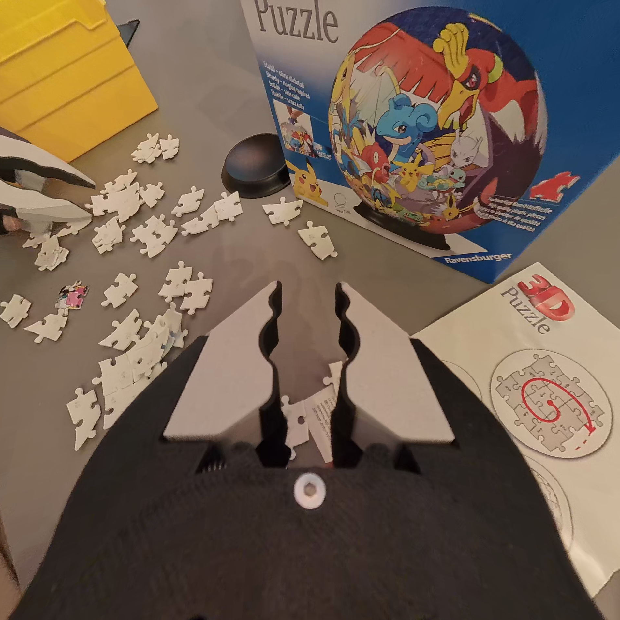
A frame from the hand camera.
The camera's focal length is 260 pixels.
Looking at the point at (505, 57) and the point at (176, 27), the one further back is the point at (176, 27).
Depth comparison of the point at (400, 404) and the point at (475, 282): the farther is the point at (475, 282).
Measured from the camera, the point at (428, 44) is 11.0 centimeters away.
